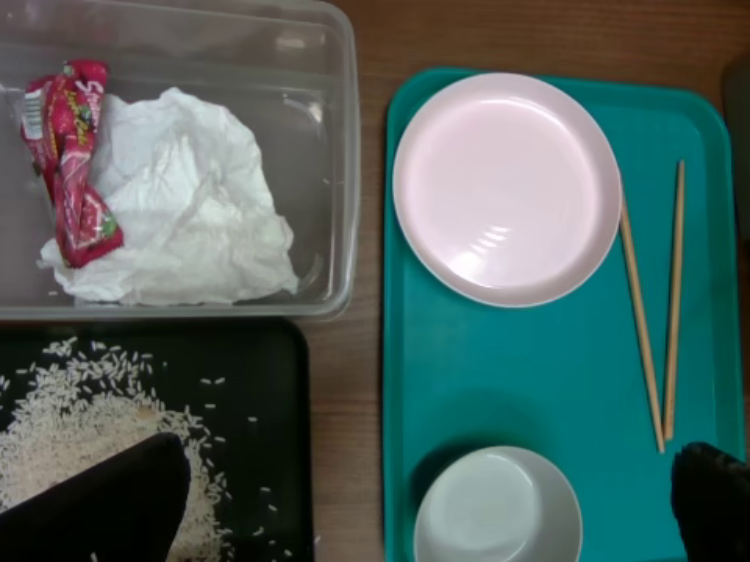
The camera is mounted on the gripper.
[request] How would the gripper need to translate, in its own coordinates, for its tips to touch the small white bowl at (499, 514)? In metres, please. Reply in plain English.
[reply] 0.05m right, 0.26m down and 0.20m forward from the fingertips.
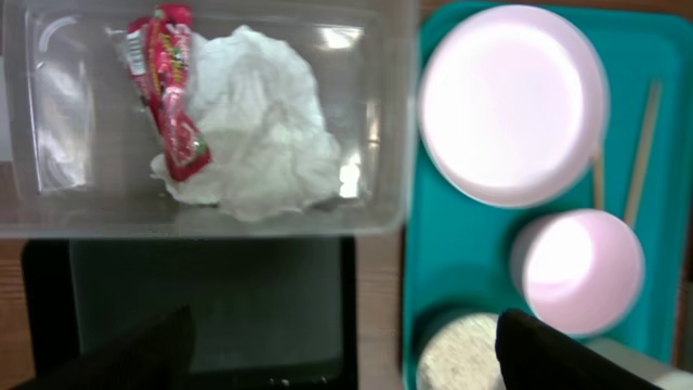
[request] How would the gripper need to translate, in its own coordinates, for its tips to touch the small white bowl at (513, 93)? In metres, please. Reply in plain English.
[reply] 0.16m right, 0.01m up and 0.28m forward from the fingertips.
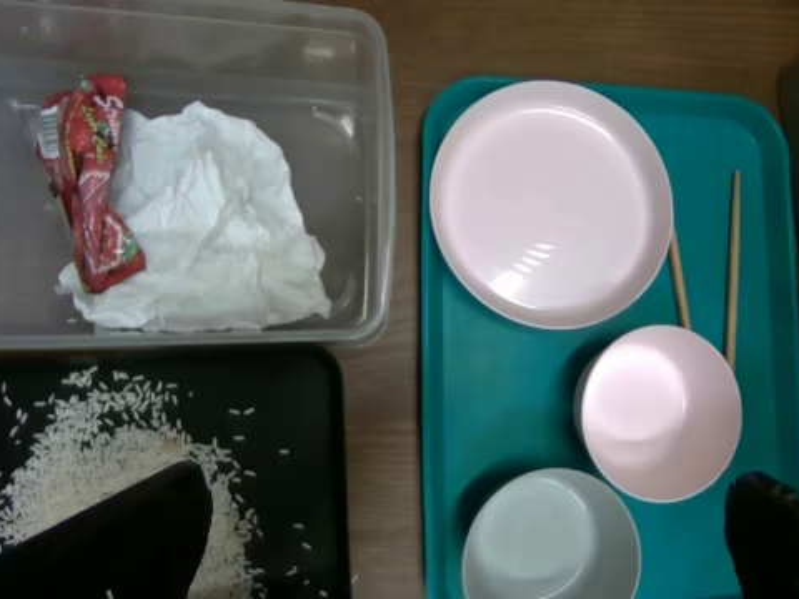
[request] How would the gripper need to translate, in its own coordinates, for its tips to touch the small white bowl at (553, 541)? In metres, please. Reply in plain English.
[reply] 0.06m right, 0.26m down and 0.20m forward from the fingertips.
